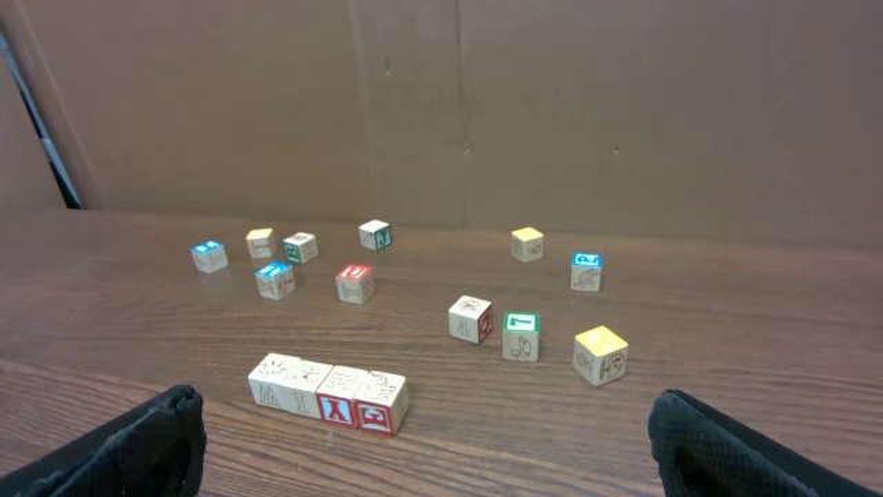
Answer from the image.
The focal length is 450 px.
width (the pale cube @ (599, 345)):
4 cm.
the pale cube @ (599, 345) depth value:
35 cm.
